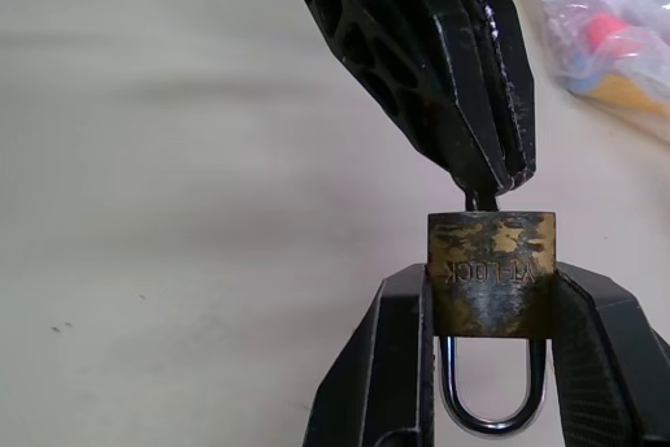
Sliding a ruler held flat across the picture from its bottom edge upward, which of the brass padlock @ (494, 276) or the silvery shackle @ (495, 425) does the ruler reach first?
the silvery shackle
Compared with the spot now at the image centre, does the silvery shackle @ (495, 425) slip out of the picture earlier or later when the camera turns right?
later
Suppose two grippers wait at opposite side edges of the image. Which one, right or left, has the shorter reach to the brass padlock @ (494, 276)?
right
